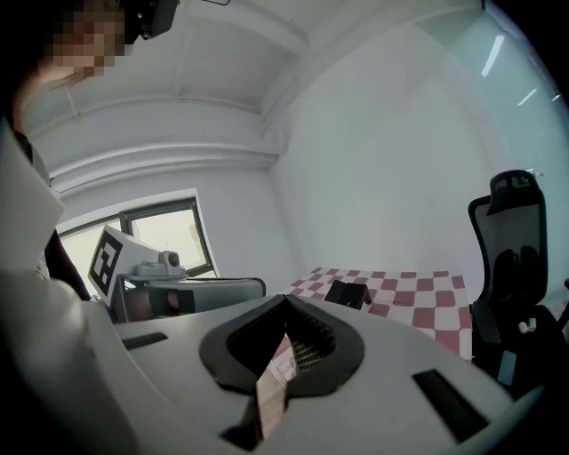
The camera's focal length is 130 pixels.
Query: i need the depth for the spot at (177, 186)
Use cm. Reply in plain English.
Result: Approximately 117cm.
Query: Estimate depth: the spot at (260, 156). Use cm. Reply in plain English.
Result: The camera is 160cm from the spot at (260, 156).
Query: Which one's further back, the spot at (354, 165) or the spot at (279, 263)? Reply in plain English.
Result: The spot at (279, 263) sits farther back.
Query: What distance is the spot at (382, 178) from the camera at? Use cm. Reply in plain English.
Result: Roughly 90cm.
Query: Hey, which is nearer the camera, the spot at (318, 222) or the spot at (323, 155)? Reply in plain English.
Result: The nearer one is the spot at (323, 155).
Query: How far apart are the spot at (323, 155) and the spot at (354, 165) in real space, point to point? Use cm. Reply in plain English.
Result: 35cm
